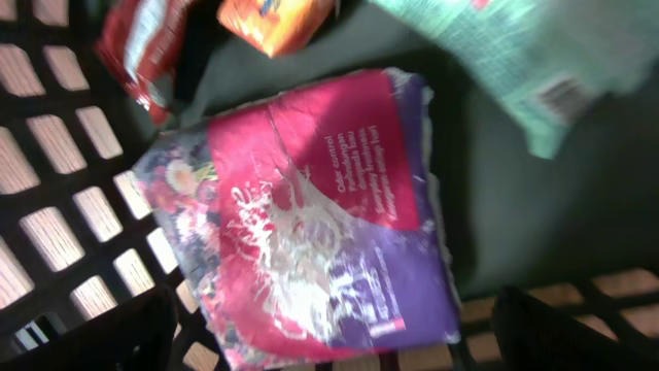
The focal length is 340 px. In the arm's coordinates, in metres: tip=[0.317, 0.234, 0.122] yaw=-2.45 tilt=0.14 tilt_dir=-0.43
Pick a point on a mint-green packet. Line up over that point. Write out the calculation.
Mint-green packet: pixel (552, 52)
Where the gripper would land: (337, 224)
Error right in the picture ≈ 0.083 m
Error up in the picture ≈ 0.072 m
Picture right, in the arm's axes = (cos(yaw), sin(yaw)) = (cos(-2.45), sin(-2.45)) = (-0.770, -0.638)
Picture up, in the arm's axes = (-sin(yaw), cos(yaw)) = (0.638, -0.770)
Move = error right * picture right + error up * picture up = 0.083 * (-0.770, -0.638) + 0.072 * (0.638, -0.770) = (-0.018, -0.108) m
Target = tip + move = (0.317, 0.234) + (-0.018, -0.108) = (0.299, 0.126) m
Distance to move = sqrt((-0.018)^2 + (-0.108)^2) = 0.109 m
Lined up before the move (within 0.02 m)? 0.109 >= 0.02, so no
